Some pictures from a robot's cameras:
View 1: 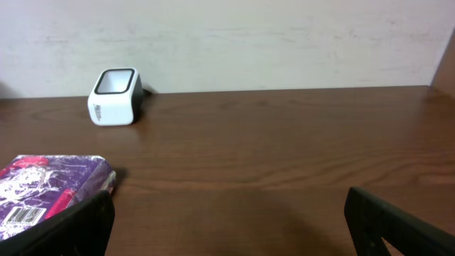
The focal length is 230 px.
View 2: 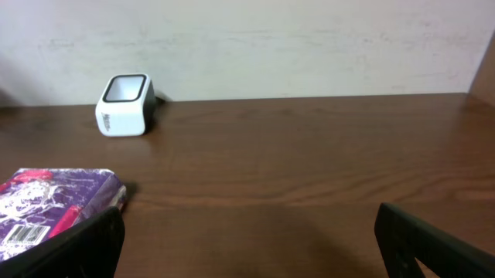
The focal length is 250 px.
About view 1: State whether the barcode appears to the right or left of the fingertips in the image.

left

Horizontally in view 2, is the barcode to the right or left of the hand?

left

